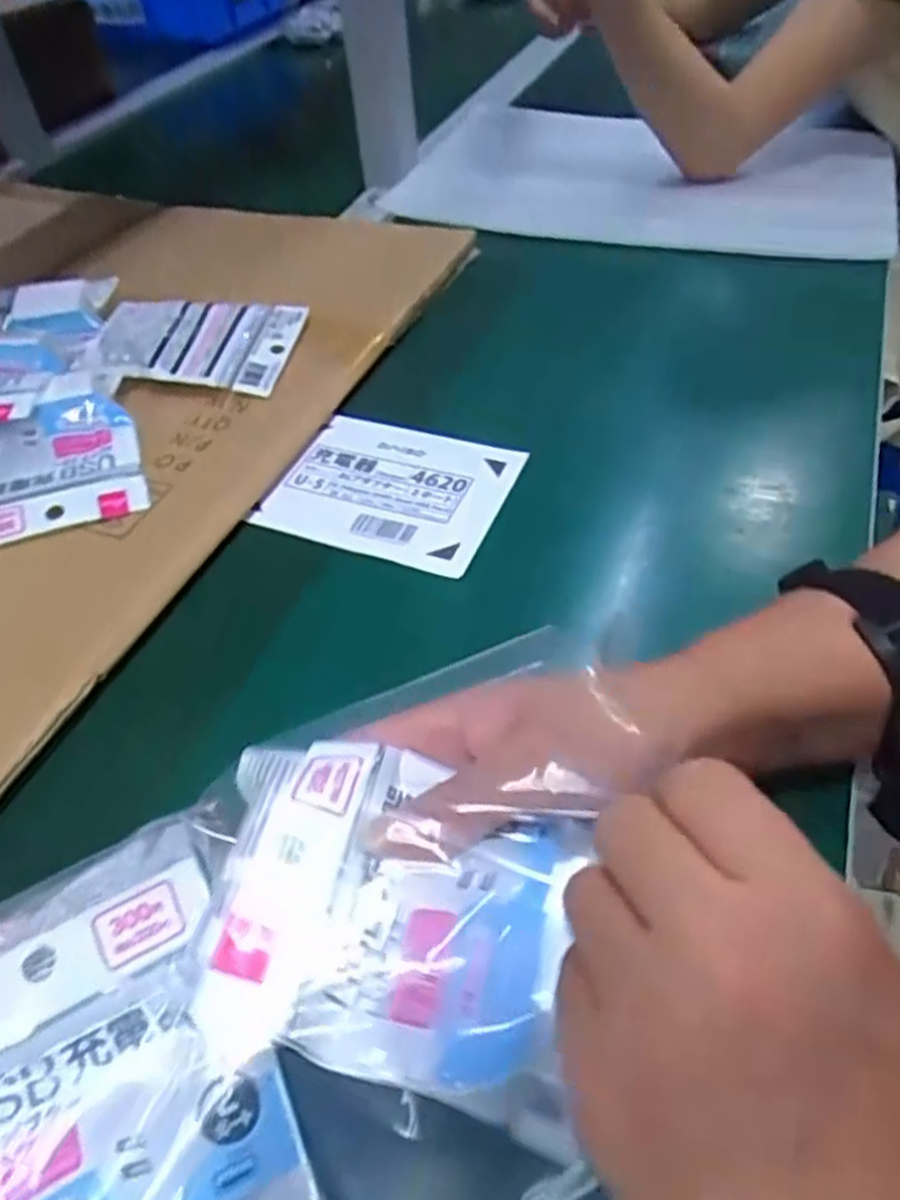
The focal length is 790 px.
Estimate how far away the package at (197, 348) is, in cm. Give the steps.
Edge pixels: (93, 341), (291, 353)
True size: about 13.2 cm
Size in the image = sqrt((291 - 93)^2 + (353 - 341)^2) = 198 px
Depth = focal length * true size / size in the image = 790 * 13.2 / 198 = 52.7 cm
